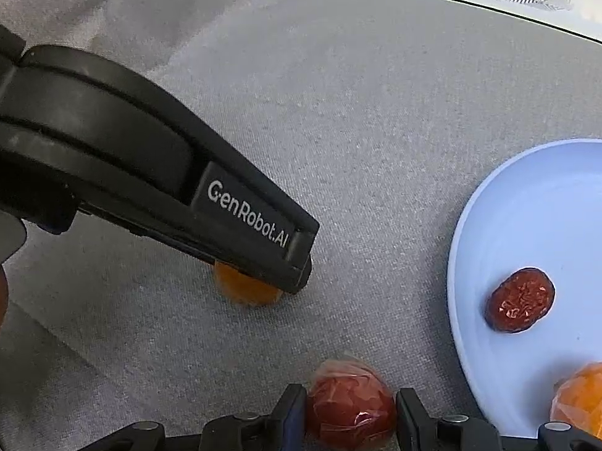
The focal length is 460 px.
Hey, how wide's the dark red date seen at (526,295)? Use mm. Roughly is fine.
Roughly 21 mm.
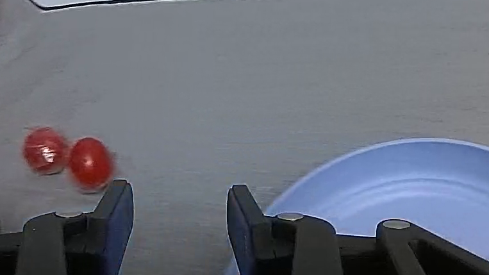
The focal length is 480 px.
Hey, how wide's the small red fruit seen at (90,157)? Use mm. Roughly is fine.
Roughly 28 mm.
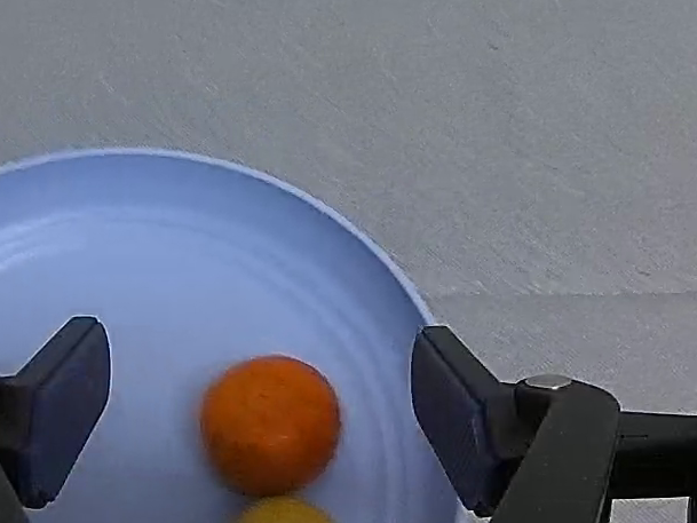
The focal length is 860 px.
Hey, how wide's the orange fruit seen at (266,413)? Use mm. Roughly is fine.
Roughly 37 mm.
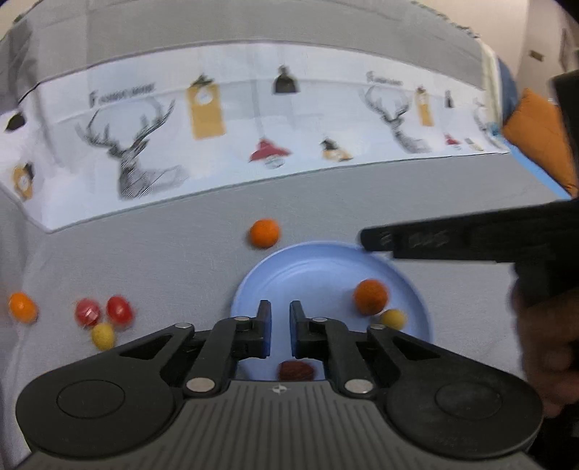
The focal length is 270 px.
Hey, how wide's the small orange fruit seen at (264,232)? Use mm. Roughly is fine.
Roughly 38 mm.
